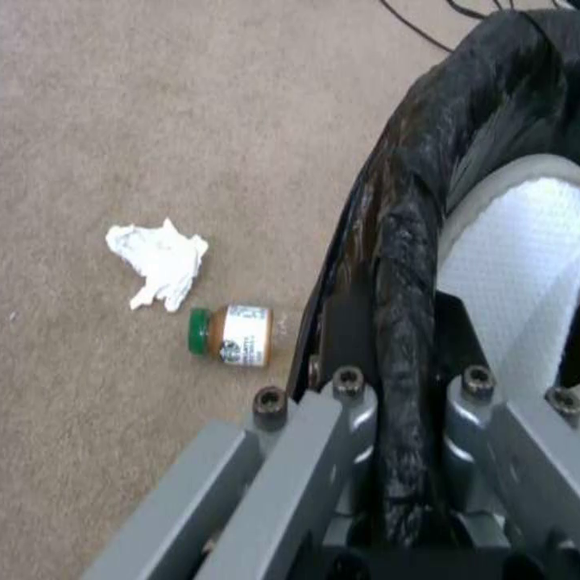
Give the true size of the small green-capped bottle along its longest axis. I need it in inches. Digits only.
3.6
Tell me the distance between the white tissue and the small green-capped bottle. I need it in inches. Digits only.
5.2
